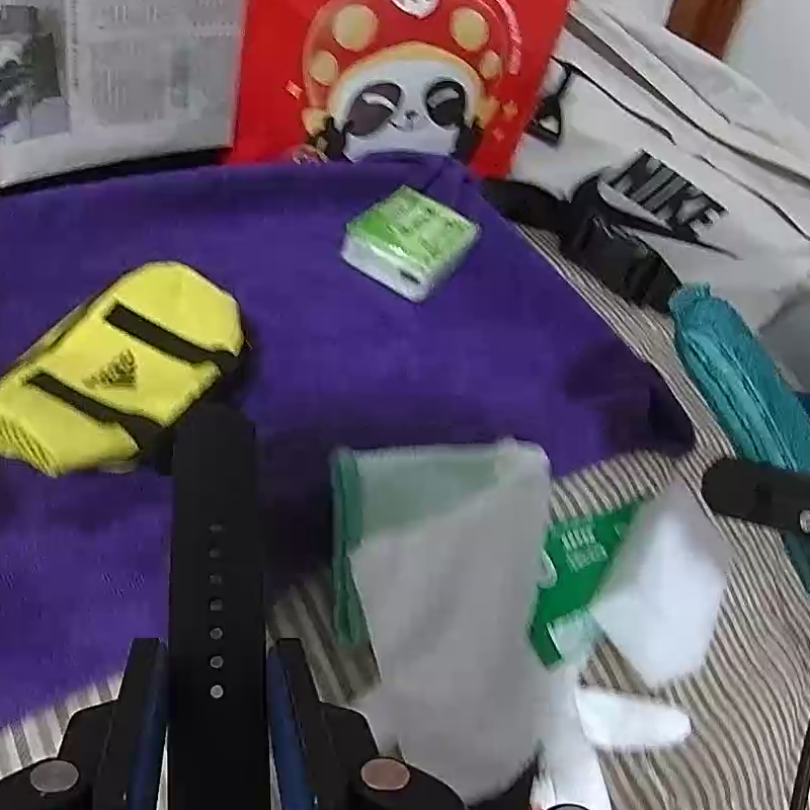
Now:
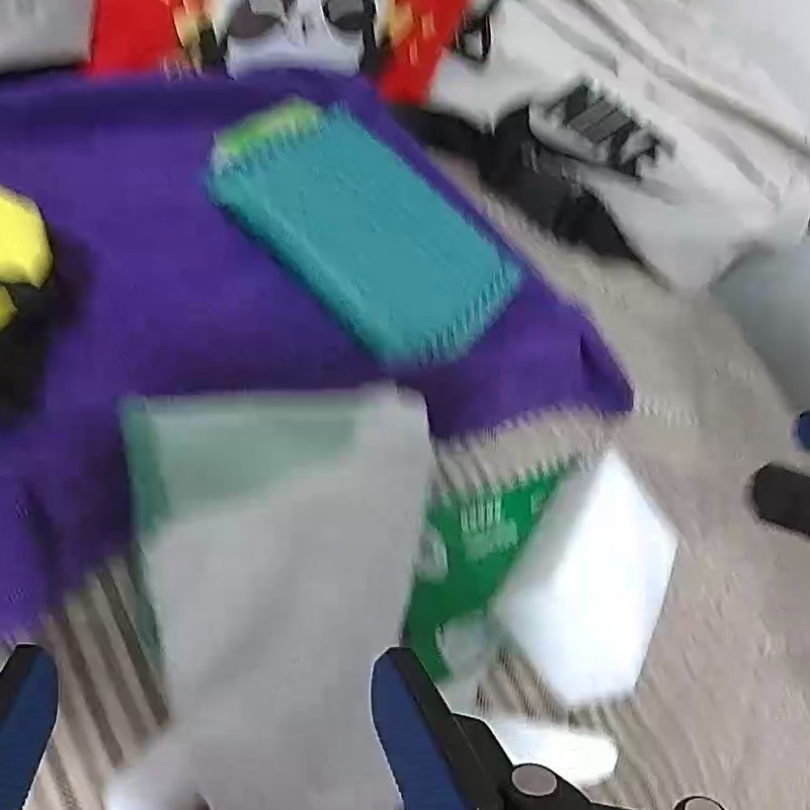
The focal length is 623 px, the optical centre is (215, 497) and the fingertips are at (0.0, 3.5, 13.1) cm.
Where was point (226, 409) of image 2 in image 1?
[407, 454]
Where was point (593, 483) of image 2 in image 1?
[663, 509]
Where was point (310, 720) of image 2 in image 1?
[476, 686]
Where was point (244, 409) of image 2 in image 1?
[420, 454]
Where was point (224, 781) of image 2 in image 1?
[414, 729]
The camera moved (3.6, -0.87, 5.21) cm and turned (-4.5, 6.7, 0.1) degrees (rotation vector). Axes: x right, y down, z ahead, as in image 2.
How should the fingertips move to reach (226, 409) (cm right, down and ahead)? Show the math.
In image 1: (407, 454)
Lens distortion: too large to triangulate
Depth by eye ≈ 14.5 cm
Right of the camera = (x - centre x) · depth / focal length = (226 - 215) · 14.5 / 623 = 0.3 cm
Down from the camera = (y - centre y) · depth / focal length = (409 - 497) · 14.5 / 623 = -2.0 cm
From the fingertips = (right, down, depth) - fingertips = (0.3, -2.0, 14.5) - (0.0, 3.5, 13.1) = (0.3, -5.5, 1.4) cm
Would closing now pinch that exact spot? no
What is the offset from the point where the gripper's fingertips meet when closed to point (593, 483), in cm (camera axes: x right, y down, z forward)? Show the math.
In image 1: (663, 509)
Lens distortion: too large to triangulate
Depth by eye ≈ 18.6 cm
Right of the camera ≈ 13.0 cm
Down from the camera ≈ -0.5 cm
From the fingertips = (right, down, depth) - fingertips = (13.0, -0.5, 18.6) - (0.0, 3.5, 13.1) = (13.0, -4.0, 5.5) cm
Would closing now pinch that exact spot? no
